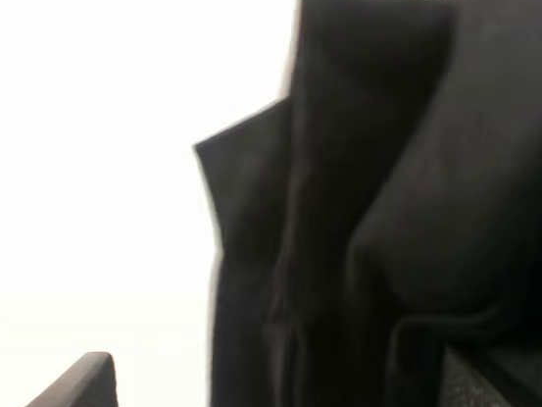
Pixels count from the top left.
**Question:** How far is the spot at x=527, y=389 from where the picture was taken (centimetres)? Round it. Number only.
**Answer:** 10

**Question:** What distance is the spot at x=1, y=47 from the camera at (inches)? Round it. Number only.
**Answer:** 12

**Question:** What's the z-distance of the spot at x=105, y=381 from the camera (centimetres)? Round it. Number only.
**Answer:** 11

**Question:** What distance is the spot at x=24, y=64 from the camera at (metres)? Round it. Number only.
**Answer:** 0.30

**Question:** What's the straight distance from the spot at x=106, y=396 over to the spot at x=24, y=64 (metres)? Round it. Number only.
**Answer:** 0.24

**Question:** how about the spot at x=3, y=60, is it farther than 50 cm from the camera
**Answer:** no

